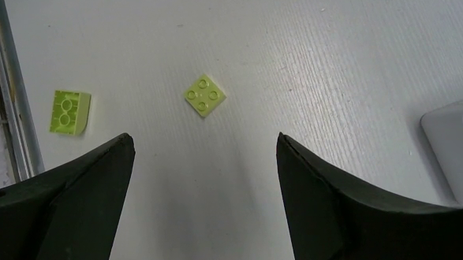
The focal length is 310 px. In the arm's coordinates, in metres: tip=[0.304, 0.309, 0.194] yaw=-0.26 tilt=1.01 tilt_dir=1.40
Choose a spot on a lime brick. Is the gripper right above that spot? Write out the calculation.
Lime brick: pixel (205, 96)
Going straight down, the gripper lands at: (235, 143)
Error right in the image ≈ -0.029 m
Error up in the image ≈ 0.046 m
Image right, in the arm's axes = (cos(yaw), sin(yaw)) = (cos(-0.26), sin(-0.26)) = (0.966, -0.257)
Image up, in the arm's axes = (-sin(yaw), cos(yaw)) = (0.257, 0.966)
Move = error right × image right + error up × image up = -0.029 × (0.966, -0.257) + 0.046 × (0.257, 0.966) = (-0.016, 0.052) m
Goal = tip + move = (0.304, 0.309) + (-0.016, 0.052) = (0.288, 0.361) m
Length of the move = √((-0.016)² + 0.052²) = 0.054 m
Lined up (within 0.02 m)? 0.054 ≥ 0.02, so no
